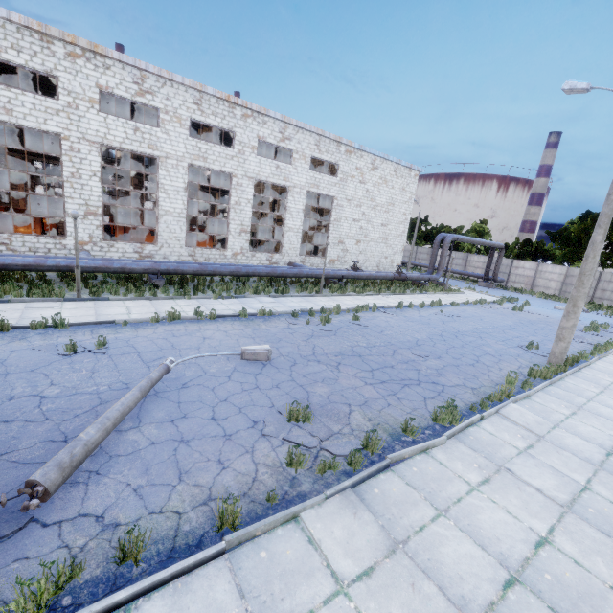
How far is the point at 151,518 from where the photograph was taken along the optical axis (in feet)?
13.0

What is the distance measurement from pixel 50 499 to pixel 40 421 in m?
1.95

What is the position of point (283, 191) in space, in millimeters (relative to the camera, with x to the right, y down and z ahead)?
(-2481, -12721, 33781)

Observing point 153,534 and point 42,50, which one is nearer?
point 153,534

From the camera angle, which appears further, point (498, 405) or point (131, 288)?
point (131, 288)

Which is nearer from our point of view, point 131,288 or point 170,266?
point 131,288

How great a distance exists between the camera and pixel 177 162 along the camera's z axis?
18.6 meters

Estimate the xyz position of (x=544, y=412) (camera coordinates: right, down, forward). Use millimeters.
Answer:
(6316, 2808, 8133)

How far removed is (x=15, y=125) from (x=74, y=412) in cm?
1659

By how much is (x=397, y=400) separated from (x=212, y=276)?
14353 mm

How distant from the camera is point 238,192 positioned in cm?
2114

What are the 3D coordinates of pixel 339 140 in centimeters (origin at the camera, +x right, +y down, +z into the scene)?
(261, -1315, 2425)

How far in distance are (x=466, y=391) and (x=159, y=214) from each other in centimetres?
1868

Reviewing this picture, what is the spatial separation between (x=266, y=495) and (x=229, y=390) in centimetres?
306

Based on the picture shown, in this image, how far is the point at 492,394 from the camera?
8.29 meters

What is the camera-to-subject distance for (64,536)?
11.8 ft

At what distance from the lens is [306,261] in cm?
2586

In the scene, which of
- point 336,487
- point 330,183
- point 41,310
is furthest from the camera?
point 330,183

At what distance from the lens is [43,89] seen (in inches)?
866

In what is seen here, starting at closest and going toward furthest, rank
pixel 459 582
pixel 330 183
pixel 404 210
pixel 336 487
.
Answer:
pixel 459 582 → pixel 336 487 → pixel 330 183 → pixel 404 210

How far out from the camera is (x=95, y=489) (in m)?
4.25

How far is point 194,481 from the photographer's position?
4.59 m

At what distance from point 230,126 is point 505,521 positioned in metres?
22.5
